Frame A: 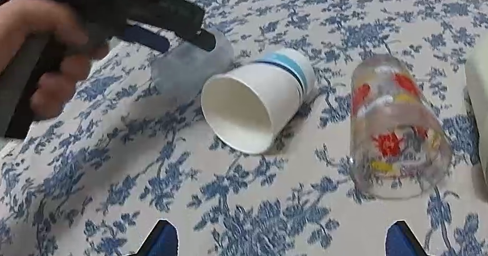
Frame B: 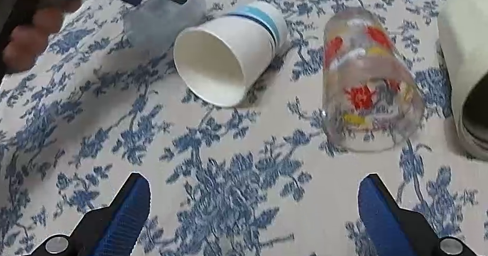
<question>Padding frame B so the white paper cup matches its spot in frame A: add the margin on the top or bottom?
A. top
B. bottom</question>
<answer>A</answer>
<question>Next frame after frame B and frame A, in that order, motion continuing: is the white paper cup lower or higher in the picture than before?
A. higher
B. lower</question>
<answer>B</answer>
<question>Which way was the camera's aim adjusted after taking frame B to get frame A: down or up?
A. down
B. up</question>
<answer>B</answer>
